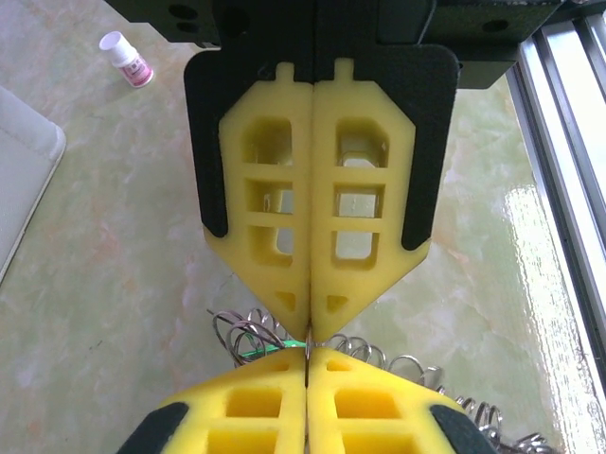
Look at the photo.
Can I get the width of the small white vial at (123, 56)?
1 inch
